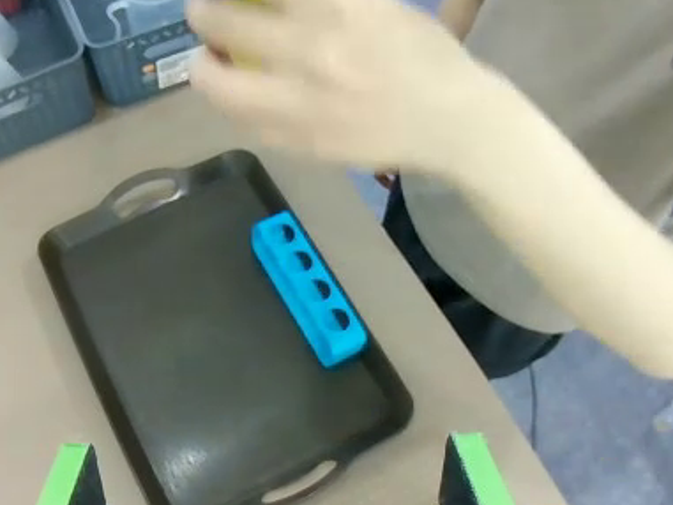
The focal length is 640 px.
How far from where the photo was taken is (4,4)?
86.4cm

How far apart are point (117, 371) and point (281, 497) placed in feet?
0.721

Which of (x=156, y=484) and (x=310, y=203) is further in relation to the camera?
(x=310, y=203)

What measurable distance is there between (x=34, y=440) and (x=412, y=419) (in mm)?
404

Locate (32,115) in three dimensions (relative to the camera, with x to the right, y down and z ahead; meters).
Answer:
(-0.377, -0.175, 0.731)

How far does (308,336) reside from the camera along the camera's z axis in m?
0.683

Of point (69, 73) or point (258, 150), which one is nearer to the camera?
point (69, 73)

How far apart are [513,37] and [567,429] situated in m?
1.323

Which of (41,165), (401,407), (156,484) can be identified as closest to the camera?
(156,484)

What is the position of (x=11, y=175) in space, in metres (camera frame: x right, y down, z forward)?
(-0.418, -0.103, 0.754)

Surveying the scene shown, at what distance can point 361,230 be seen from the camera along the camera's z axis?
2.524 ft

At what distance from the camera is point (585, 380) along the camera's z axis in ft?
5.516

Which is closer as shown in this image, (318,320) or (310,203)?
(318,320)

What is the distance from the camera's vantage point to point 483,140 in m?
0.282

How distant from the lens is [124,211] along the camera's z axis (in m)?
0.744

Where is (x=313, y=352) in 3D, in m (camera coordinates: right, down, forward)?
(-0.024, 0.108, 0.689)

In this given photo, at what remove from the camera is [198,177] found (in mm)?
766

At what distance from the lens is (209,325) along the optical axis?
0.688 metres

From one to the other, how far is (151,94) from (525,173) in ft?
2.176

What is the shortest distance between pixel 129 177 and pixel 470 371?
45.3 centimetres

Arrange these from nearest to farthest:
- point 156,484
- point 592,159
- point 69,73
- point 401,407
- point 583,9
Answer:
point 583,9
point 592,159
point 156,484
point 401,407
point 69,73

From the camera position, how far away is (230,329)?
689mm

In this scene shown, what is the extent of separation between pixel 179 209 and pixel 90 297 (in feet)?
0.496
